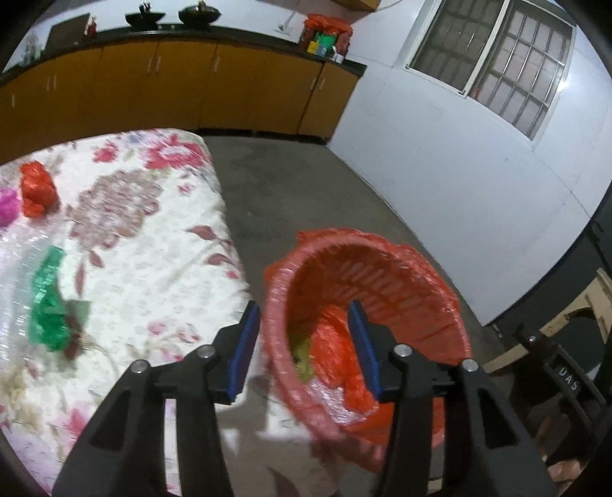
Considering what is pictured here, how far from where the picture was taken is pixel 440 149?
1187 mm

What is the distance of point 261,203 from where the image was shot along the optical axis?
3.737ft

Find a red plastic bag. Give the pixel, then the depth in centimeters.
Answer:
(421, 275), 31.9 centimeters

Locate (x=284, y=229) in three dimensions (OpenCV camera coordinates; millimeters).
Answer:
(-90, -91, 1066)

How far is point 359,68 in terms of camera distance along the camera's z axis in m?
1.506

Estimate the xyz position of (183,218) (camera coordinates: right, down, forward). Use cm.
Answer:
(-13.2, -3.4, 23.1)

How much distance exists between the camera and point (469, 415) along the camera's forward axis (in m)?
0.042

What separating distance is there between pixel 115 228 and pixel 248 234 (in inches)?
30.81

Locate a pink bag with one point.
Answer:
(8, 205)

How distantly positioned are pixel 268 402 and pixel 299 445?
0.138ft

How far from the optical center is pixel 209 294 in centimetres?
18.6

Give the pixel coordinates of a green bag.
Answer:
(48, 302)

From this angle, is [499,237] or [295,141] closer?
[499,237]

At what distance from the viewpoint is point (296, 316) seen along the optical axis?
35.1cm

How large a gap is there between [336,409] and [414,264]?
0.837 ft

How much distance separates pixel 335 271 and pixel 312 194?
108.9 centimetres

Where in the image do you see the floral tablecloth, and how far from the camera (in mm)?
[153,237], 201 mm

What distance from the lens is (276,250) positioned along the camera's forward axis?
956 millimetres

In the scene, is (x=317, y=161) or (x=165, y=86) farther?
(x=317, y=161)

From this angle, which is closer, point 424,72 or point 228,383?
point 228,383

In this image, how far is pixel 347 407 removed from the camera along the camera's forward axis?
304 millimetres

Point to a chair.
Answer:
[557, 325]
